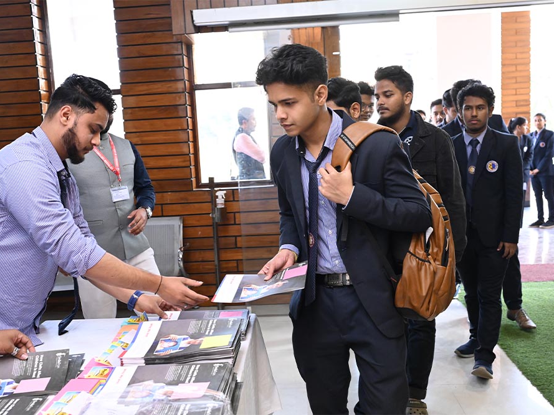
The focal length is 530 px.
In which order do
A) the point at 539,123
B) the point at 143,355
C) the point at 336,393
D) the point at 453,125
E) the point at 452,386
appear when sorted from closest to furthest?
the point at 143,355
the point at 336,393
the point at 452,386
the point at 453,125
the point at 539,123

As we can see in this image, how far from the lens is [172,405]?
1190mm

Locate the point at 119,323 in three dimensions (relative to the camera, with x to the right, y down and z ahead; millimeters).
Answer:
(-595, 439, 1990)

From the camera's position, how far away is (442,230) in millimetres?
1695

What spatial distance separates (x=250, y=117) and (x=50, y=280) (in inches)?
113

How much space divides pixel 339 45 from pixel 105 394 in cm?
370

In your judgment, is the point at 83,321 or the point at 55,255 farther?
the point at 83,321

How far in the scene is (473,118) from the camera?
128 inches

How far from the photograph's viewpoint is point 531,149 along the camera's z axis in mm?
9092

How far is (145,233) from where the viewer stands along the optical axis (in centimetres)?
458

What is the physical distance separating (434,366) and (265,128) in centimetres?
226

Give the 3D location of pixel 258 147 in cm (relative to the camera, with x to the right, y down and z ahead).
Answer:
(-16, -51, 442)

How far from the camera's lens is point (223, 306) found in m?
4.65

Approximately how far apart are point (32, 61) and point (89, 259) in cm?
376

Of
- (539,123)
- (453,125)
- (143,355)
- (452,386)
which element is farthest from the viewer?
(539,123)

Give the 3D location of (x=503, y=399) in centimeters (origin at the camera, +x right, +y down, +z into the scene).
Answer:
(124, 105, 290)

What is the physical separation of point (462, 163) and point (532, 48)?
29.2ft

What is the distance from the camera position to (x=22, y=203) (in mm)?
1581

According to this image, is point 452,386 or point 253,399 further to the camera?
point 452,386

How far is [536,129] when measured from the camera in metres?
9.16

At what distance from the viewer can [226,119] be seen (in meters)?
4.95

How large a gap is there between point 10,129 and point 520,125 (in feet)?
26.1

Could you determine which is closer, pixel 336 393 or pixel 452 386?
pixel 336 393
